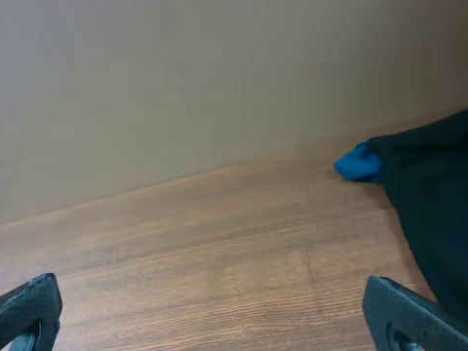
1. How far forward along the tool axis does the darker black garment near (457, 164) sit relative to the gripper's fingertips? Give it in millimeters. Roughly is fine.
In the gripper's forward direction, the gap from the tips to the darker black garment near (457, 164) measures 285 millimeters.
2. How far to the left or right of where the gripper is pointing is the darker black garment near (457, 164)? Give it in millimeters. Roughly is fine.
The lateral offset of the darker black garment near (457, 164) from the gripper fingertips is 290 millimeters right.
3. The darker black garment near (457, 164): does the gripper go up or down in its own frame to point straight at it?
For pointing at the darker black garment near (457, 164), the required vertical shift in gripper coordinates is down.
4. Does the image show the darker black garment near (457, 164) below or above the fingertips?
In the image, the darker black garment near (457, 164) is above the fingertips.
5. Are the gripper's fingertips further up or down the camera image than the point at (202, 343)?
The gripper's fingertips are further up in the camera image.
